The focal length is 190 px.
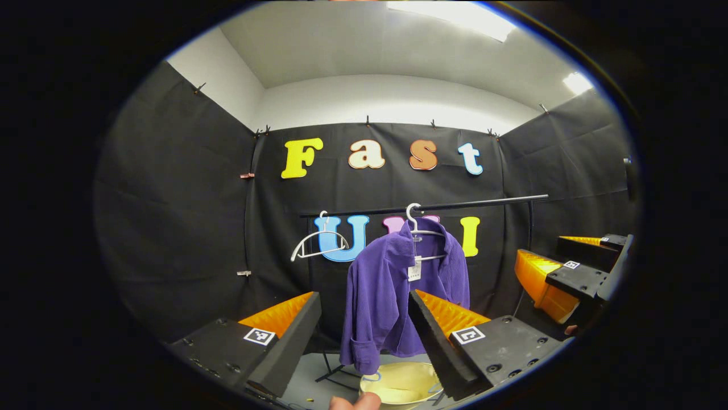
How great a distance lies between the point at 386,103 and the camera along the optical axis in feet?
5.051

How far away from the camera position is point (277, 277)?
1047 millimetres

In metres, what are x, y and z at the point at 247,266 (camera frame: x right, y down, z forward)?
(-0.786, 0.460, 0.983)

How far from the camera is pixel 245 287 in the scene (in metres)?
0.917

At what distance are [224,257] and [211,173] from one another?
556 mm

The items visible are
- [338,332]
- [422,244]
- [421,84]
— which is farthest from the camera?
[421,84]

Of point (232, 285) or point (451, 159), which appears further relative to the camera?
point (451, 159)

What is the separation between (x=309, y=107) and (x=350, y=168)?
1102 mm

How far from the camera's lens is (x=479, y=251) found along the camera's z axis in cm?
104.4

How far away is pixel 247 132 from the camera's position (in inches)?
40.56

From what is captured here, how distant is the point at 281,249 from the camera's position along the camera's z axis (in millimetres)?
1069

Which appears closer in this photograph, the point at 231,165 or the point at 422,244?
the point at 422,244

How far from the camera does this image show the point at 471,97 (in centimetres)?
154.2

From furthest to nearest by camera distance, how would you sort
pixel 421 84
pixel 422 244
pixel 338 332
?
pixel 421 84
pixel 338 332
pixel 422 244

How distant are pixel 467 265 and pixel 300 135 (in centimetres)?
155.9

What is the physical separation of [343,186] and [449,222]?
28.25 inches

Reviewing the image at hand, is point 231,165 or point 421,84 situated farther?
point 421,84

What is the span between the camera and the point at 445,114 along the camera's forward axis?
1.511m

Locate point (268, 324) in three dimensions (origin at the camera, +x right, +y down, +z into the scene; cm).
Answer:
(-6.5, 9.1, 8.6)

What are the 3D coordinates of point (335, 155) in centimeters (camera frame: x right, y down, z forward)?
(-18.1, -37.8, 113.9)

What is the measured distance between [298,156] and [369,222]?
692 millimetres

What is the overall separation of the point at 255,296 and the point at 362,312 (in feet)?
3.205

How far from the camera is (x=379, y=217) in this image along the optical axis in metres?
1.072
